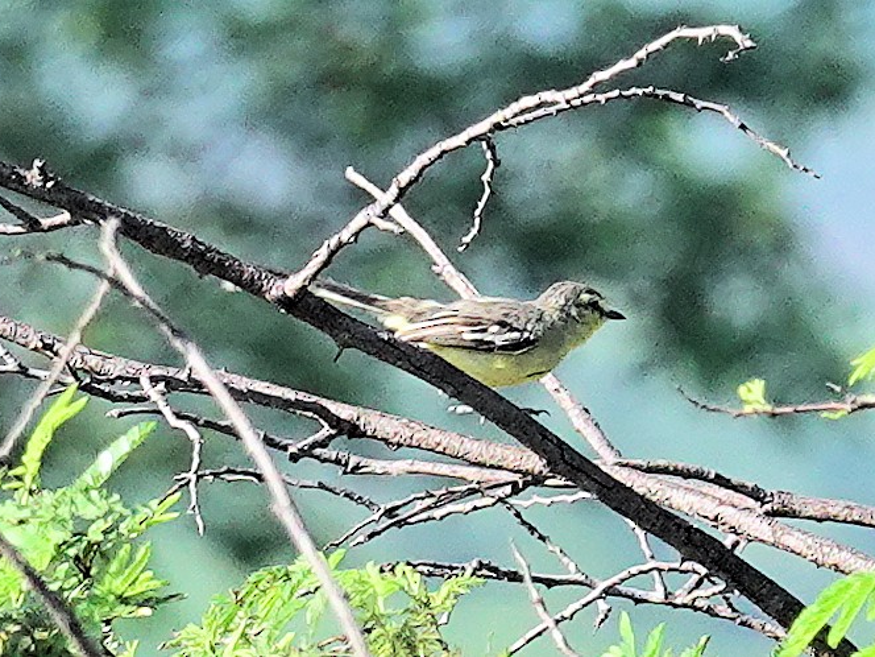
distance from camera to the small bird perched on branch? 0.886 m
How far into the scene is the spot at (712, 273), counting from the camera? 1.087 m
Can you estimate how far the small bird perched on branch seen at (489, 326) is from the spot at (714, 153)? 0.258 m
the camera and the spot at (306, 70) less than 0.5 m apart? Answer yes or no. no
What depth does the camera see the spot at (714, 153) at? 1.098 m
